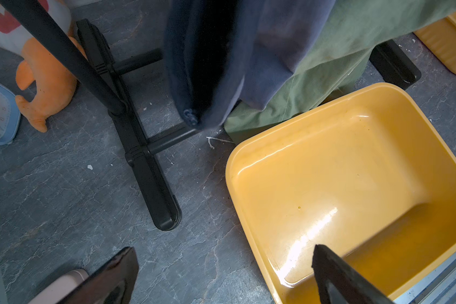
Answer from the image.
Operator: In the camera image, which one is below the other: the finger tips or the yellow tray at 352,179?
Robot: the finger tips
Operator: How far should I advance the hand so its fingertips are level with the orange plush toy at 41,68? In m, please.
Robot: roughly 0.251 metres
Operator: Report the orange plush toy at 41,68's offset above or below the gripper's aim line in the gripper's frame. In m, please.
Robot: up: 0.073 metres
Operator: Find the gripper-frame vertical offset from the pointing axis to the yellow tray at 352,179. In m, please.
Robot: down: 0.098 metres
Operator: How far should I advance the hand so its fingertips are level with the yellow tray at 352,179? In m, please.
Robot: roughly 0.216 metres
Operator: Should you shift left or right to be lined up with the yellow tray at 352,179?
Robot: right
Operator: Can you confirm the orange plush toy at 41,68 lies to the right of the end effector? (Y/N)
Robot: N
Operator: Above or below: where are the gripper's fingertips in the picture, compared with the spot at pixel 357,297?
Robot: above
